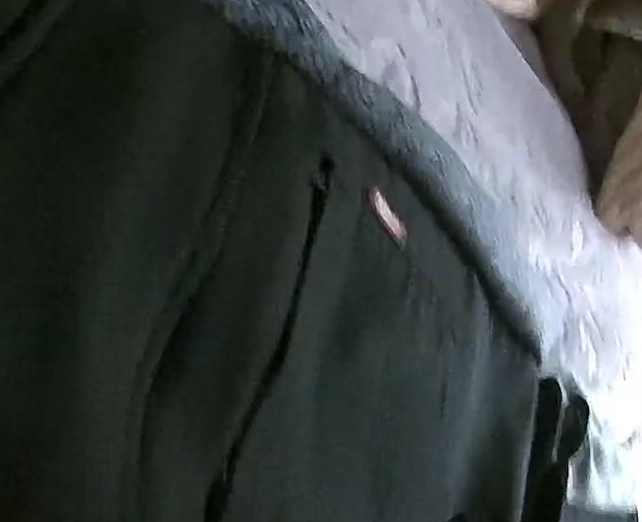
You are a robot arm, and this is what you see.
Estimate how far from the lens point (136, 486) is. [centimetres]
10.9 centimetres
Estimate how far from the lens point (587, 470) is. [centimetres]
36.2 centimetres
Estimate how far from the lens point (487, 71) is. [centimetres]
35.4 centimetres
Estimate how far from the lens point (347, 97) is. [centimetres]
18.9 centimetres
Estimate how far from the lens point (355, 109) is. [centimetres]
19.1 centimetres
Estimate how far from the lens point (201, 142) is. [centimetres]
14.2 centimetres
